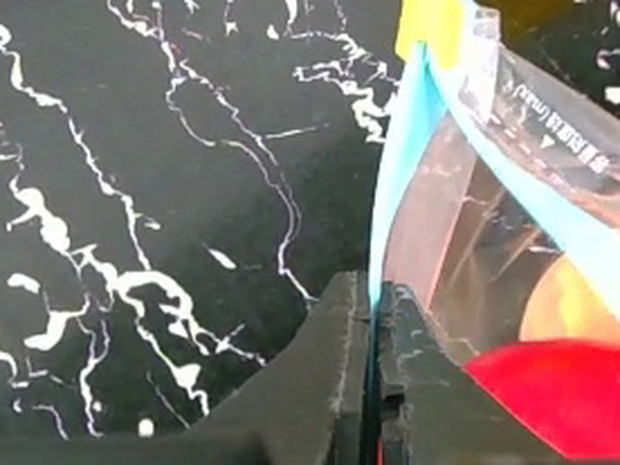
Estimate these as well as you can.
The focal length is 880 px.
point (156, 133) distance from viewpoint ... 0.31 meters
distance from point (304, 423) to point (32, 353) ... 0.23 meters
point (288, 129)–point (272, 376) distance ... 0.21 meters
